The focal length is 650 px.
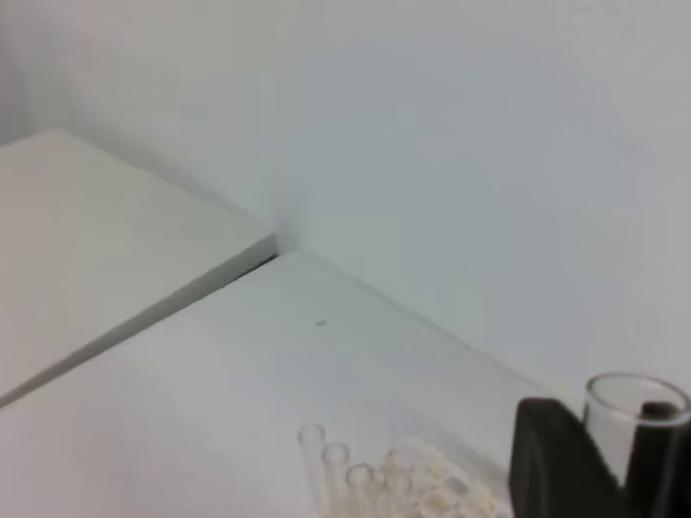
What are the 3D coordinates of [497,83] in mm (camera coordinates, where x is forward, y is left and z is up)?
(492, -122, 145)

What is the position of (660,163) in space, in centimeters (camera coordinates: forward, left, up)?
(42.7, -21.0, 7.4)

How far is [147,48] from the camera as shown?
0.83 meters

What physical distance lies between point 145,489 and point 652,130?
43.9 centimetres

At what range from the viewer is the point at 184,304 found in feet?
2.31

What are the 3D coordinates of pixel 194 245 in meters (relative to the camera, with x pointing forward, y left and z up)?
(0.765, 0.162, 0.038)

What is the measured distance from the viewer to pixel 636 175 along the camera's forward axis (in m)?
0.45

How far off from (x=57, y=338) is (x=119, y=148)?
0.45m

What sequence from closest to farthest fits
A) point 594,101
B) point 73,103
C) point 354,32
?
point 594,101 → point 354,32 → point 73,103

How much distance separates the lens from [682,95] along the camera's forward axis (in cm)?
39.7

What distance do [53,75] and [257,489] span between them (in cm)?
82.6

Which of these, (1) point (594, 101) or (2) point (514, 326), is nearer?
(1) point (594, 101)

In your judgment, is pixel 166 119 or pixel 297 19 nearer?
pixel 297 19

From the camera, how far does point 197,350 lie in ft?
2.07

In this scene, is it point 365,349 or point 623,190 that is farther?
point 365,349

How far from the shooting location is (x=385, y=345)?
652 millimetres

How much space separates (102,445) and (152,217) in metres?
0.35

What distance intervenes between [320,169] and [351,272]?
0.12m

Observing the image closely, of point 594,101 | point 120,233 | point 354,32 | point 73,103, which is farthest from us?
point 73,103

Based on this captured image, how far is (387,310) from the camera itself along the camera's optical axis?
0.69m

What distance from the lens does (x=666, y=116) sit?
411mm

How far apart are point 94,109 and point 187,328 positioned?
52.4 cm

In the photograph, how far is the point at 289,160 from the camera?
0.72 meters
